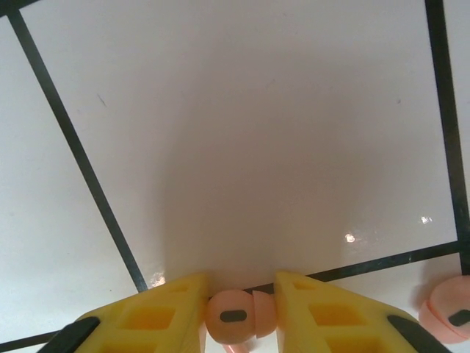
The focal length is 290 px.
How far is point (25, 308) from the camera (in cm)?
10.4
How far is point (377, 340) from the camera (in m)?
0.057
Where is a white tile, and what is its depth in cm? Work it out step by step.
Position in the image: (257, 147)
Endpoints: (86, 151), (437, 104)
Span in the image = sqrt((437 - 86)**2 + (151 - 104)**2) = 354 px
Physical span ~ 9.7 cm
Depth = focal length * physical span / span in the image = 290 * 9.7 / 354 = 7.9 cm
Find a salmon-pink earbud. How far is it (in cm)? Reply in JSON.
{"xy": [235, 316], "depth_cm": 8.8}
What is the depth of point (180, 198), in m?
0.087
